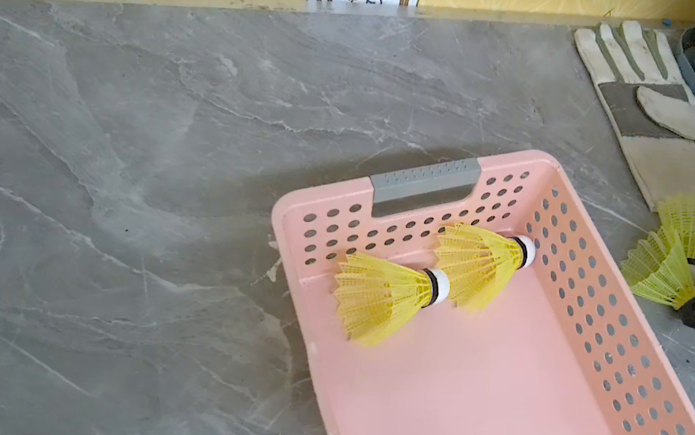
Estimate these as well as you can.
**Is the spot at pixel [37, 275] more remote from the camera than the spot at pixel [117, 53]? Answer yes or no.**
No.

**Is the spot at pixel [345, 325] more remote from the camera than the work glove located at [643, 97]? Answer yes or no.**
No.

**Is the spot at pixel [482, 33] more remote from the camera than the spot at pixel [2, 365]? Answer yes or no.**
Yes.

**Is the spot at pixel [436, 334] more remote from the camera than the spot at pixel [626, 294]? Answer yes or no.**
Yes.

**What distance separates the spot at pixel [117, 53] from the work glove located at [643, 97]?**
Straight line: 51.0 centimeters.

